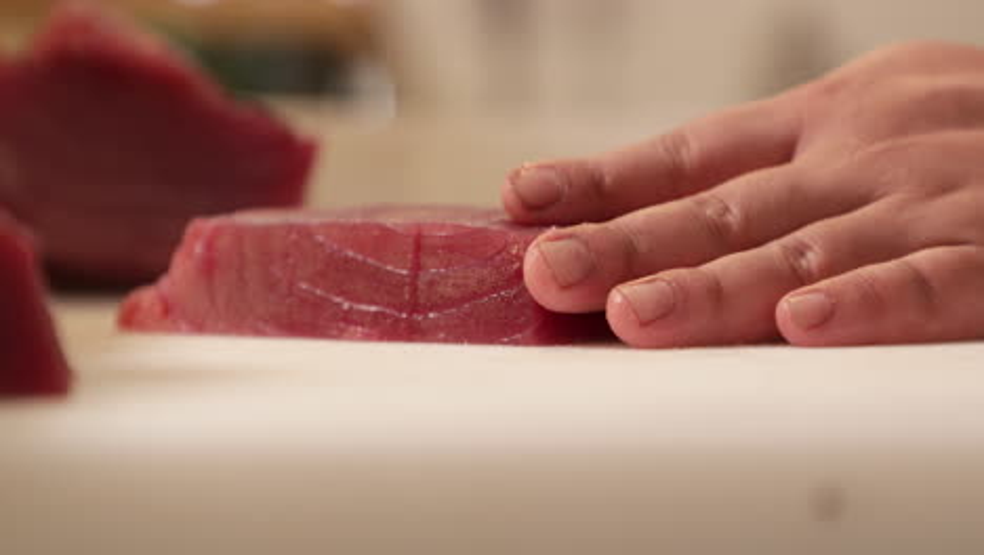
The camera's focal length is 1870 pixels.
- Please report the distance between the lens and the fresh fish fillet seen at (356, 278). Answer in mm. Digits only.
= 465
